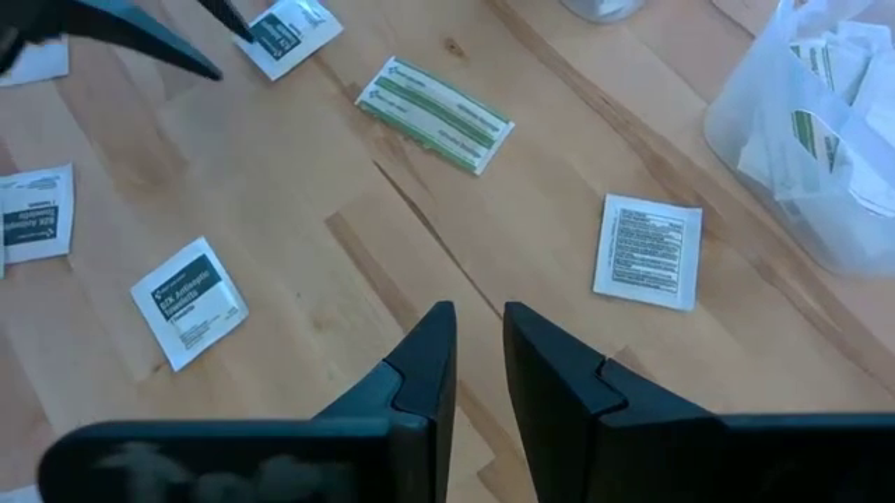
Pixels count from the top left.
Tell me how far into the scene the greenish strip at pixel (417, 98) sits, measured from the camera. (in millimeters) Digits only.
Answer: 272
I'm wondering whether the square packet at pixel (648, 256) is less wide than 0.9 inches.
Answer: no
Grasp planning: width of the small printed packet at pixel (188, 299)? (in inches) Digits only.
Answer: 1.9
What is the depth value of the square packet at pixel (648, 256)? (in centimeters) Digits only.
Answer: 24.1
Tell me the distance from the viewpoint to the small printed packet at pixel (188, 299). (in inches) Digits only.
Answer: 9.8
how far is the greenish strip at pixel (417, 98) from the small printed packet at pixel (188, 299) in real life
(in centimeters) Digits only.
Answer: 17.3
